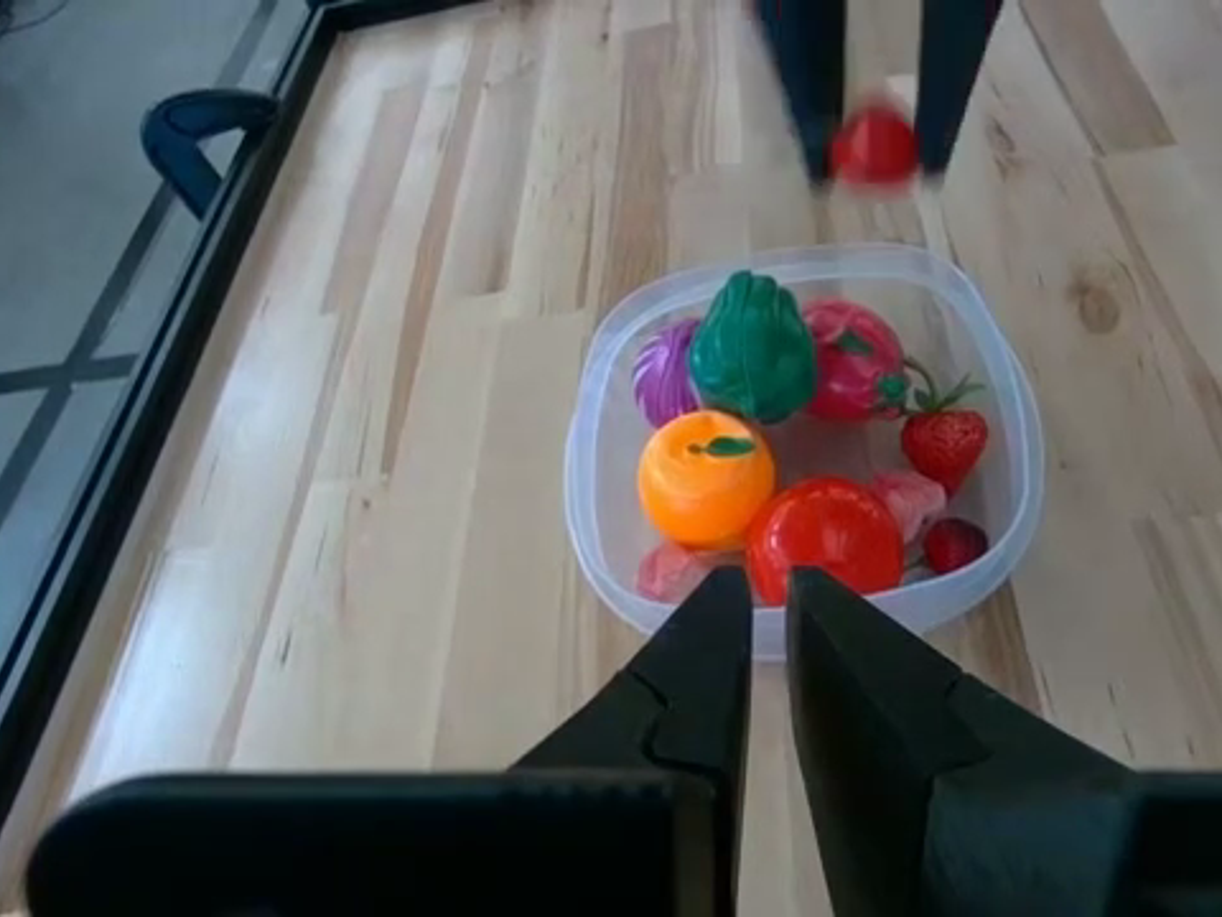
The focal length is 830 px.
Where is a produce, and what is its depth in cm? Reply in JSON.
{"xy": [754, 342], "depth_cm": 29.1}
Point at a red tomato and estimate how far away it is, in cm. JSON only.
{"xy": [821, 526], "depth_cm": 27.6}
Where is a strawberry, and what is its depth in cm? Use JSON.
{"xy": [958, 543], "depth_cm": 29.2}
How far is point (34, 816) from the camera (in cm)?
32.5
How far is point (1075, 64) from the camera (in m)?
0.47
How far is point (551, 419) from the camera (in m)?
0.40
